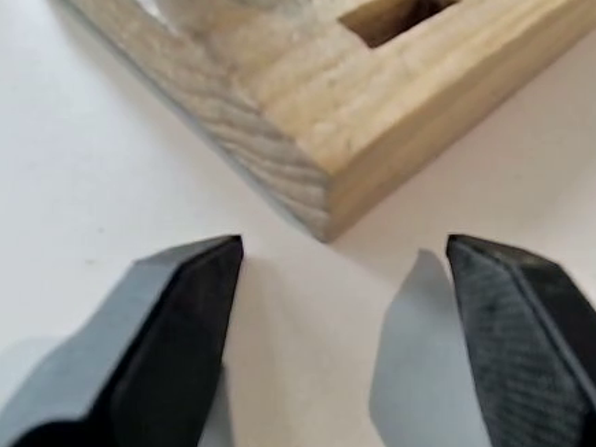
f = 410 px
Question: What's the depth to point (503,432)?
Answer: 6.7 centimeters.

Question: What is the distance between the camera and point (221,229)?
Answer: 10.7 centimeters.

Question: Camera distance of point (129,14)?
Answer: 11.7 centimeters.

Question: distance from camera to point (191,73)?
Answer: 10.9 centimeters.

